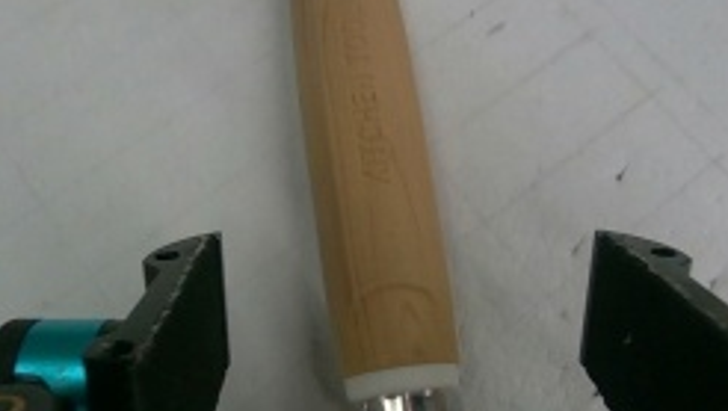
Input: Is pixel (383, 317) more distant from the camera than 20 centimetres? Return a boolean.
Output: False
